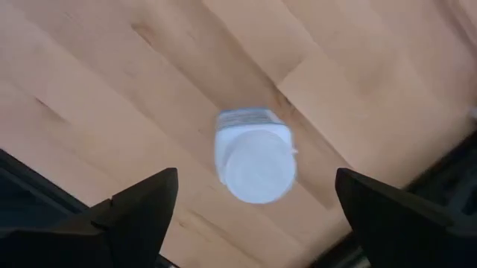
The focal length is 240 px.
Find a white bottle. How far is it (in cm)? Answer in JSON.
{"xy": [256, 164], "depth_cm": 12.5}
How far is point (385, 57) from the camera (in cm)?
19.4
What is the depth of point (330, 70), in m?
0.194
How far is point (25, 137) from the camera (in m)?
0.195
